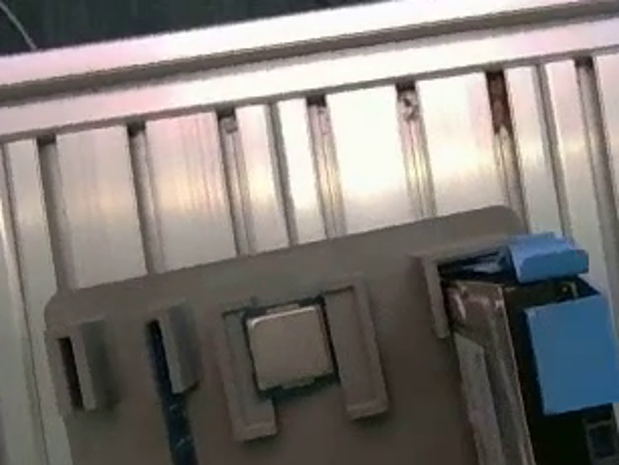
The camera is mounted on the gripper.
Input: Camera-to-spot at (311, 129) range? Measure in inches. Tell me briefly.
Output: The depth is 14.2 inches.
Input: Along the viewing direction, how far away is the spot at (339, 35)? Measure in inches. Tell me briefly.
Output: It's roughly 14.0 inches from the lens.
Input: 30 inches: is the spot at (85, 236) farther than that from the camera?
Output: no
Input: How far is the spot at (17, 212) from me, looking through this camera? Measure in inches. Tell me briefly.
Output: Estimated at 14.4 inches.
